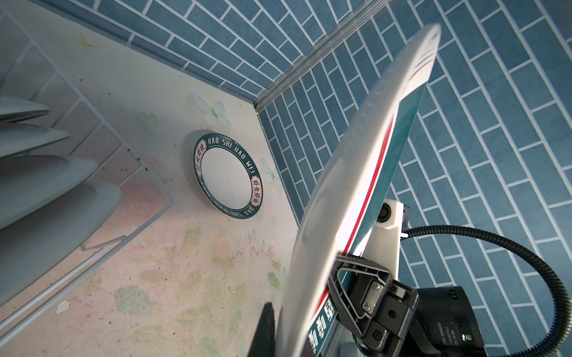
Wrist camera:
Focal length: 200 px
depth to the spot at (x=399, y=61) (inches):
3.0
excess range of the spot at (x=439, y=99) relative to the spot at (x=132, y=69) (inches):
5.1
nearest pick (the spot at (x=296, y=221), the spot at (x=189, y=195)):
spot at (x=189, y=195)
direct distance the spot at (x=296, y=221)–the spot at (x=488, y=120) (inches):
21.3
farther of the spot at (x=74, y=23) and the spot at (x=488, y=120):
spot at (x=488, y=120)
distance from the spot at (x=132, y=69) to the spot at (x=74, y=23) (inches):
3.3
